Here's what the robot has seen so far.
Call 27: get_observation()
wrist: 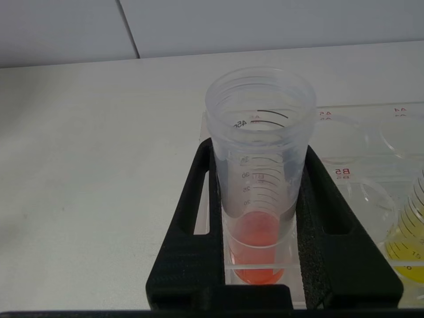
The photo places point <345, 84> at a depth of 10.0 inches.
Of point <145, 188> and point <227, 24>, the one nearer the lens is point <145, 188>.
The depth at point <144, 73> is 12.0 inches.
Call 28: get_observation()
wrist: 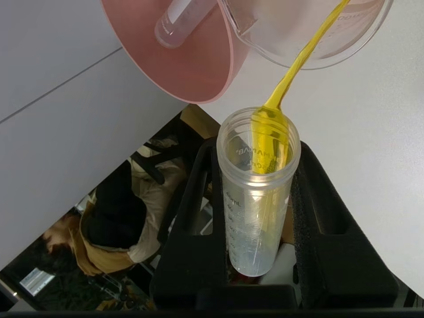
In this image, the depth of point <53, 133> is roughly 18.2 inches.
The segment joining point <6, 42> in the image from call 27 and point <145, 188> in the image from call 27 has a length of 10.2 inches.
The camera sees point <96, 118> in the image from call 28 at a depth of 21.1 inches.
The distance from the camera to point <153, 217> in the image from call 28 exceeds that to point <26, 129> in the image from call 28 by 25.0 inches.
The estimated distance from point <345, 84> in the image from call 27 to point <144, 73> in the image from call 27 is 7.9 inches.
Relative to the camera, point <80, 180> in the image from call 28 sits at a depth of 26.3 inches.
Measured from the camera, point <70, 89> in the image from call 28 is 16.6 inches away.
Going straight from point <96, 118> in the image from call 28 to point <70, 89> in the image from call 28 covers 4.6 inches.
